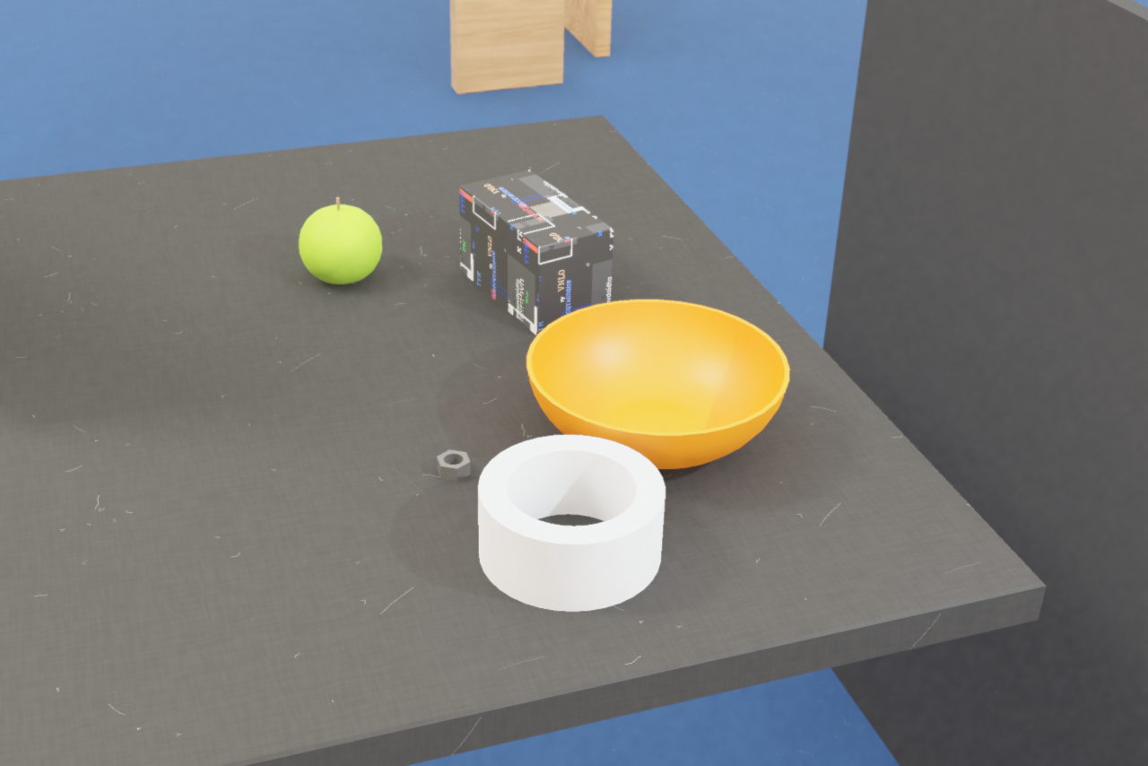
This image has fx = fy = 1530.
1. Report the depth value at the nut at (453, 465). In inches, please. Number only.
38.3
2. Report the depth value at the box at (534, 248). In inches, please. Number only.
43.4
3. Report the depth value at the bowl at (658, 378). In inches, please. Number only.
42.1
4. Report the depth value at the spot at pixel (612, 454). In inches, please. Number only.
36.3
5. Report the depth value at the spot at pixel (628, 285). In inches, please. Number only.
47.5
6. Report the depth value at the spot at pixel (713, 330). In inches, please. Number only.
41.9
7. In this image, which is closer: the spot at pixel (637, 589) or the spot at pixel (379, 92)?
spot at pixel (637, 589)
